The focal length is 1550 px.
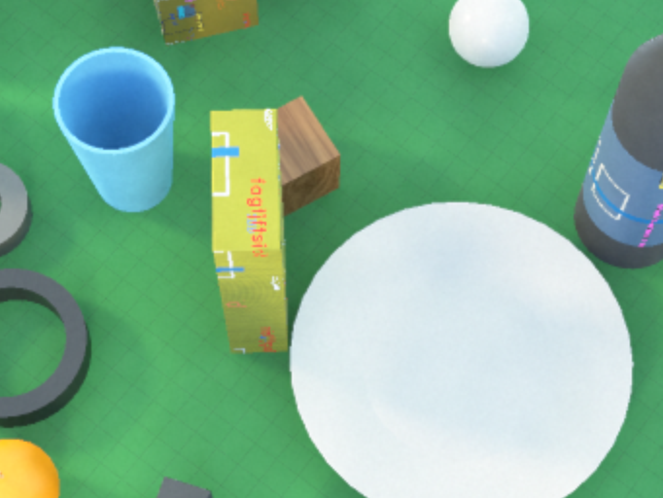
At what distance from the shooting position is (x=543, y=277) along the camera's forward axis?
1044mm

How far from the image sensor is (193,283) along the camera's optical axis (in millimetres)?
1054

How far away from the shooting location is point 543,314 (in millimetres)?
1040

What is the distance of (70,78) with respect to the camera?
99.3 cm

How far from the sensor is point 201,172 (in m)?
1.086

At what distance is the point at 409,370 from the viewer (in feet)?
3.366

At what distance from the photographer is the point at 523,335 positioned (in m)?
1.036

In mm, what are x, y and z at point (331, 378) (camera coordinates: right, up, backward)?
(0, -85, -1015)

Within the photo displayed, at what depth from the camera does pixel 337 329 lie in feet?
3.375

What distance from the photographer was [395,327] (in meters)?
1.038
